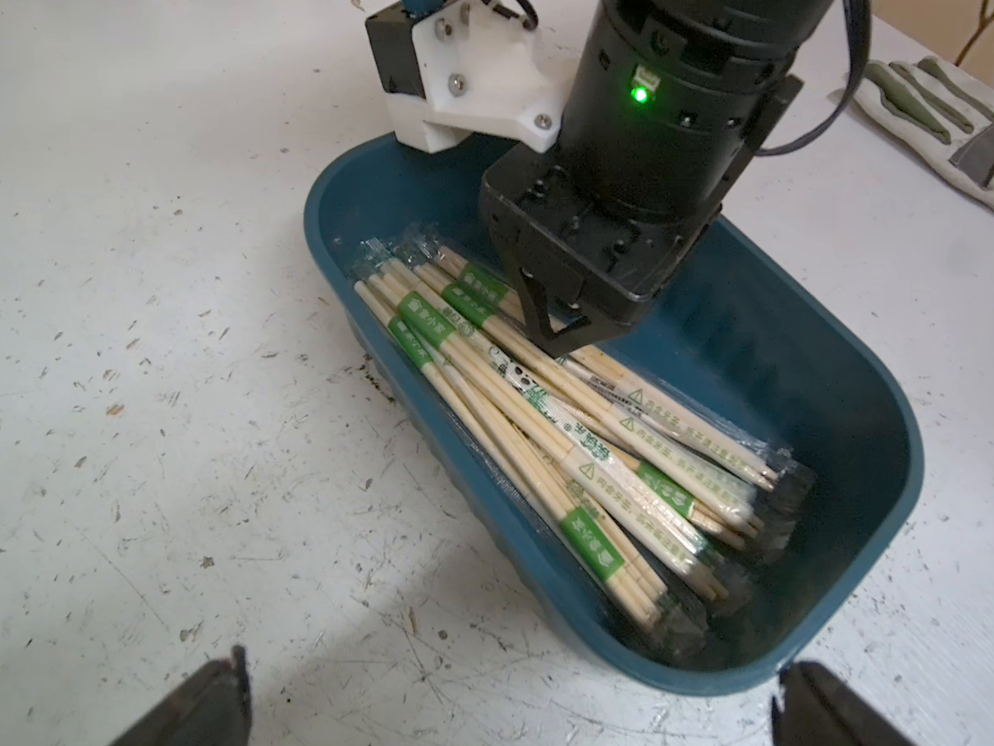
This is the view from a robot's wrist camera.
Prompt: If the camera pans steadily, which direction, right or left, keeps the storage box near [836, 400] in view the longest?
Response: right

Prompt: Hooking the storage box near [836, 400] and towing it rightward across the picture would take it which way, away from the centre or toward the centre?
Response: away from the centre

